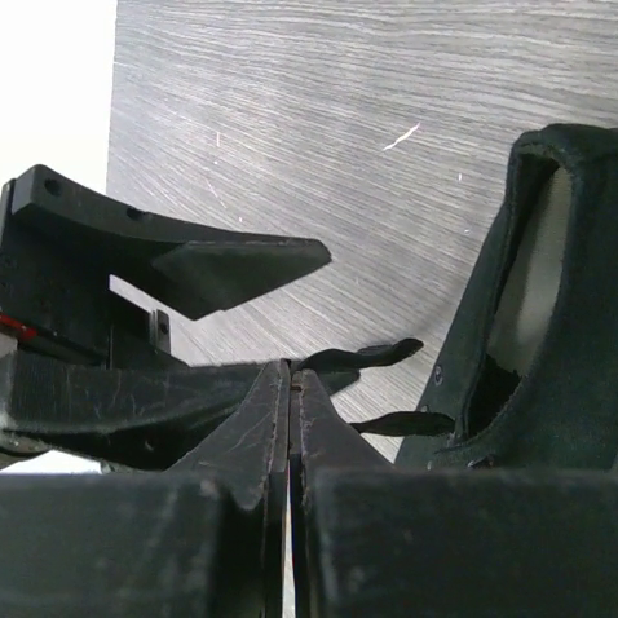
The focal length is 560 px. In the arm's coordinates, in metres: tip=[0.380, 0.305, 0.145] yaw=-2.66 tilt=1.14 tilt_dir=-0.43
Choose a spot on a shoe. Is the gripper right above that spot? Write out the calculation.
Shoe: at (607, 246)
Spot straight below the gripper: (464, 349)
Error right in the picture ≈ 0.048 m
Error up in the picture ≈ 0.034 m
Picture right, in the arm's axes = (cos(yaw), sin(yaw)) = (cos(-2.66), sin(-2.66)) = (-0.886, -0.463)
Picture up, in the arm's axes = (-sin(yaw), cos(yaw)) = (0.463, -0.886)
Move = error right * picture right + error up * picture up = 0.048 * (-0.886, -0.463) + 0.034 * (0.463, -0.886) = (-0.027, -0.052) m
New position = tip + move = (0.380, 0.305) + (-0.027, -0.052) = (0.353, 0.253) m
Distance to move = sqrt((-0.027)^2 + (-0.052)^2) = 0.059 m
Lined up (within 0.02 m)? 0.059 >= 0.02, so no
